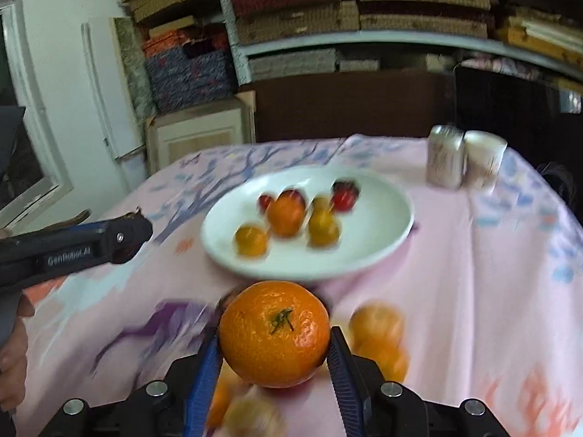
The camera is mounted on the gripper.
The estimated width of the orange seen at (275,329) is 42 mm.
